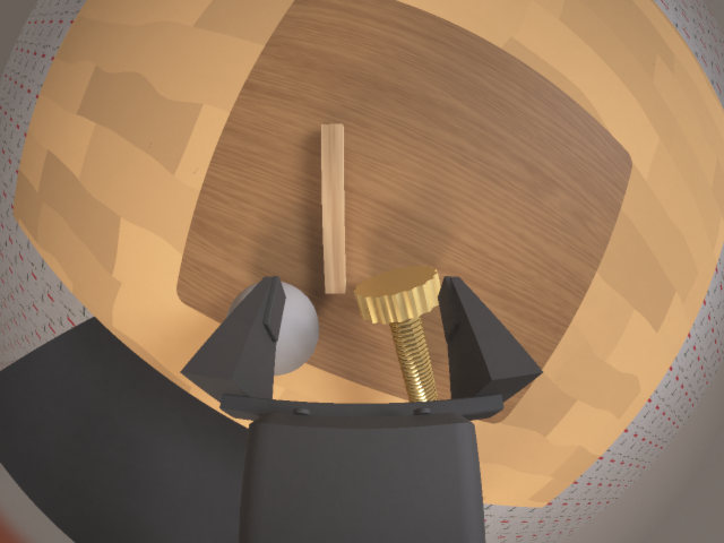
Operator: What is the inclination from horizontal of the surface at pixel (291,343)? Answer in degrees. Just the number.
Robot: 39
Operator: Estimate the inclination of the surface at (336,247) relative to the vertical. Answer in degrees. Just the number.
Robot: 90
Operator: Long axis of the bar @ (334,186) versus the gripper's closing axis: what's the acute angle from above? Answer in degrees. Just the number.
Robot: 89
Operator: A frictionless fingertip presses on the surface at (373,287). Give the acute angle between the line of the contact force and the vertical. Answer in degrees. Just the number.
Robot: 90
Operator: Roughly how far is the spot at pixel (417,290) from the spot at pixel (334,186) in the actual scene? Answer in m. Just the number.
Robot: 0.078
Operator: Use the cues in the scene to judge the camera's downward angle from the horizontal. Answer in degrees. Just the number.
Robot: 76
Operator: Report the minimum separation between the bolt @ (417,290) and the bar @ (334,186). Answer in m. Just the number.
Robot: 0.011
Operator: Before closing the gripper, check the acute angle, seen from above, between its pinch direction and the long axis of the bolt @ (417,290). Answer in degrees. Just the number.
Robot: 75
